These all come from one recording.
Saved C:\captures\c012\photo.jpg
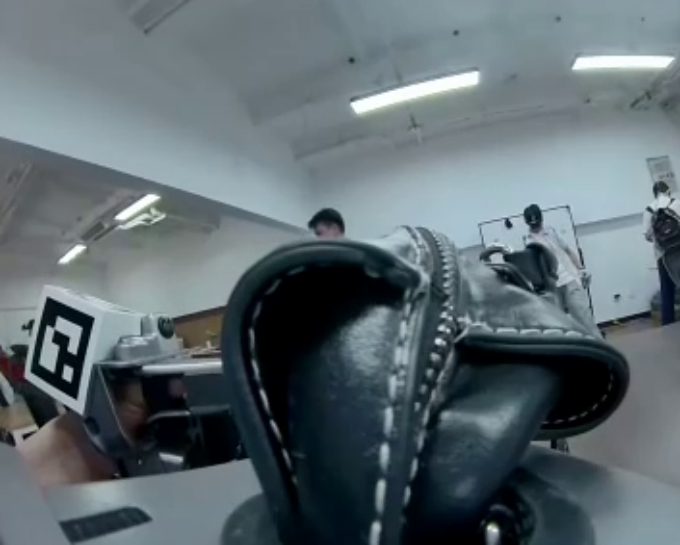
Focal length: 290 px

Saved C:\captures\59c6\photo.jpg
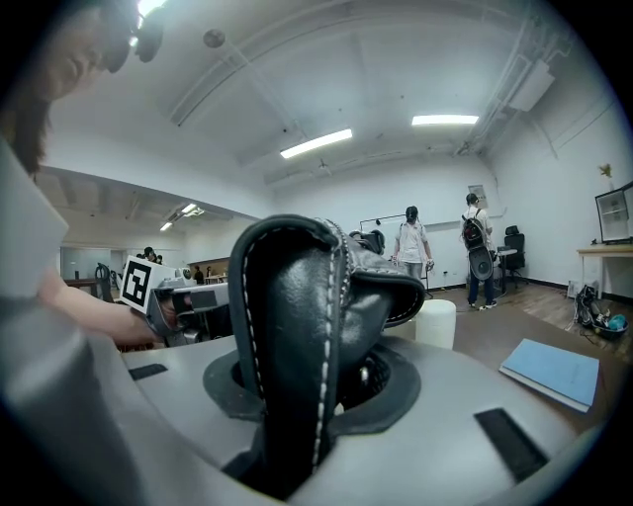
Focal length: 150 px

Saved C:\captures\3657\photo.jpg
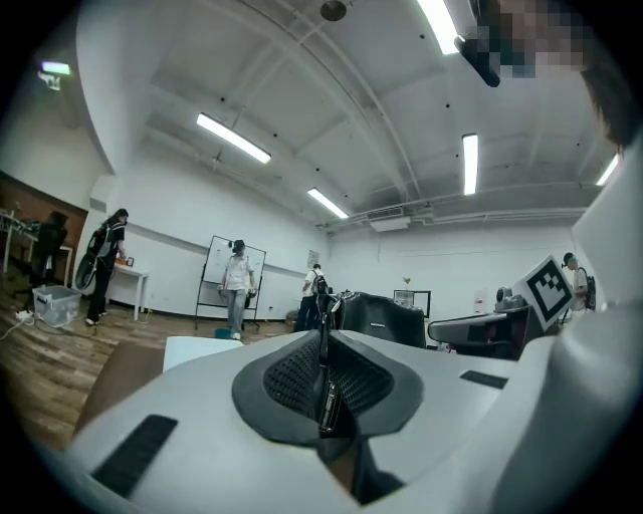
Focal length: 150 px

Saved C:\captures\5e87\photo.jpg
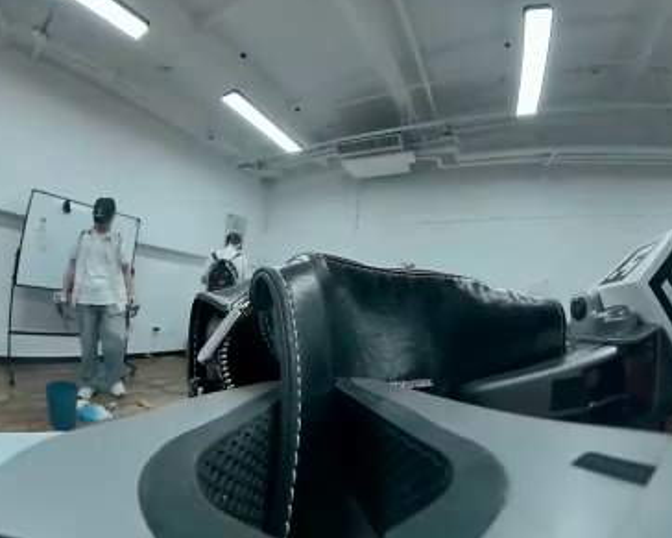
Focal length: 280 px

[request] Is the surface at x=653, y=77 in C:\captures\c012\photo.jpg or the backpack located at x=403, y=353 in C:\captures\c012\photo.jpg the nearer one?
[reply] The backpack located at x=403, y=353 in C:\captures\c012\photo.jpg
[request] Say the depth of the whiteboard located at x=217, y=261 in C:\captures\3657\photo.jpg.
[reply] Roughly 2.60 metres
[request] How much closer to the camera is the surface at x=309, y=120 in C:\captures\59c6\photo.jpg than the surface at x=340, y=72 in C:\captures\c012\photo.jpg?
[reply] 0.64 metres
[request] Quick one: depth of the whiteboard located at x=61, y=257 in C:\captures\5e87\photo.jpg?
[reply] Roughly 1.97 metres
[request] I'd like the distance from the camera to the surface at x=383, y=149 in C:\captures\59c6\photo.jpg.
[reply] Roughly 2.71 metres
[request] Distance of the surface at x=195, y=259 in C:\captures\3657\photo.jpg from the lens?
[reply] Roughly 2.42 metres
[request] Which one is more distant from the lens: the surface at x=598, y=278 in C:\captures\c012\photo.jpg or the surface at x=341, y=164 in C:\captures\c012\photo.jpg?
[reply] The surface at x=341, y=164 in C:\captures\c012\photo.jpg
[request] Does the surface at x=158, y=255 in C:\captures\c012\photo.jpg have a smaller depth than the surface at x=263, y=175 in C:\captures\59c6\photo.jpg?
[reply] No
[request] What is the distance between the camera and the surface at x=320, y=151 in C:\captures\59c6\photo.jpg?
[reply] Roughly 2.94 metres
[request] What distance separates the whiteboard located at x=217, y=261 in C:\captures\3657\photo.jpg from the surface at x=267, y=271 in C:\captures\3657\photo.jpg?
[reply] Roughly 1.27 metres
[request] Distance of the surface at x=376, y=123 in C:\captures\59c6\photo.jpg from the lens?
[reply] Roughly 2.18 metres
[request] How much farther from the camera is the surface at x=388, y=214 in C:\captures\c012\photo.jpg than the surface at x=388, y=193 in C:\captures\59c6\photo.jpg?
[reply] 0.87 metres
